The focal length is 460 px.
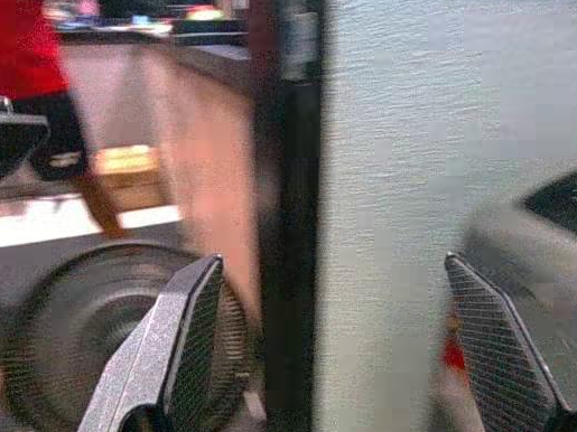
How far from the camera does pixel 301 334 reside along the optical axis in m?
0.488

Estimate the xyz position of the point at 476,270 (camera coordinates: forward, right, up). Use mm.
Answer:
(102, 42, -12)

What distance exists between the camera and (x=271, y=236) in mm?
472

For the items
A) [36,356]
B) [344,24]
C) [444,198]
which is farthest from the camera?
[36,356]

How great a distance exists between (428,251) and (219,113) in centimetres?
61.3

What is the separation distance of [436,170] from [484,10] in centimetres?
14.2

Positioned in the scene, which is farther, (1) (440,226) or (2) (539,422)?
(1) (440,226)

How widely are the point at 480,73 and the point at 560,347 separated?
38.2cm

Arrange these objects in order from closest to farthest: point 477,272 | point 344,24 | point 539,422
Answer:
point 539,422
point 477,272
point 344,24

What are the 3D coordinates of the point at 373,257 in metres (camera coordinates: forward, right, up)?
(0.456, 0.084, -0.042)

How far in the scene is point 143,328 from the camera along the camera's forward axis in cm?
8.3

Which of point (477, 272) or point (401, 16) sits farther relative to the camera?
point (401, 16)

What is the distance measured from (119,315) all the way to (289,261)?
0.296m

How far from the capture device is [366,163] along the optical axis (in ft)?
1.335

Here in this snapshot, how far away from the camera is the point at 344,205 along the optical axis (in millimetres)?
420

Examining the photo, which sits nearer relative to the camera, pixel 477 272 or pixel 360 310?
pixel 477 272

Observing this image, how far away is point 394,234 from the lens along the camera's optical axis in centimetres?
45.2

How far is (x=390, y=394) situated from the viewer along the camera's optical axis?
1.817ft

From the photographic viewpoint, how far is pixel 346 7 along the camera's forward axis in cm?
34.4

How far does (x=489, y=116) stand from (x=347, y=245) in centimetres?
18.0

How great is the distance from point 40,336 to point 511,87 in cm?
62.6

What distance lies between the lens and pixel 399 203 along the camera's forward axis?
43.8 cm

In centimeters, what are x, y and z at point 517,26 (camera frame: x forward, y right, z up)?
(39.6, 19.9, 16.6)
